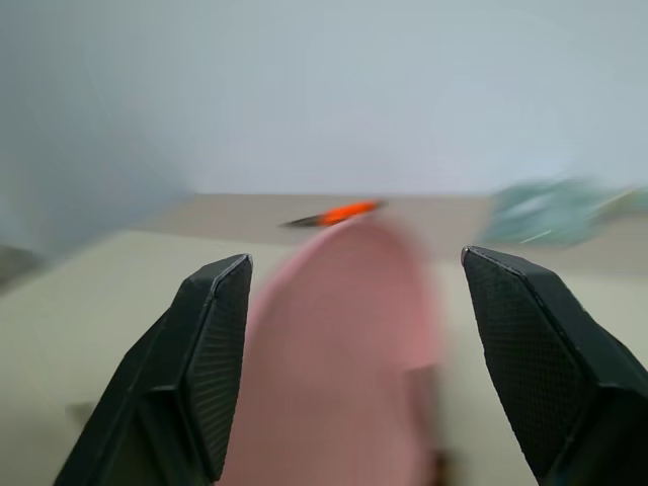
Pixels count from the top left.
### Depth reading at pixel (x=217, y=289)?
Around 7.4 cm

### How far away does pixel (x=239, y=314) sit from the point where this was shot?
Around 8.7 cm

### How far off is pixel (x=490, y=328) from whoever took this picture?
Around 8.7 cm

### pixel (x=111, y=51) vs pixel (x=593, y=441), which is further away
Pixel (x=111, y=51)

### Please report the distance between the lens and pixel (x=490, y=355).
Around 8.7 cm

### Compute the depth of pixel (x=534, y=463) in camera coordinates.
Around 6.9 cm

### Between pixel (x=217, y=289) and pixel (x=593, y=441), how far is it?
Around 6.5 cm

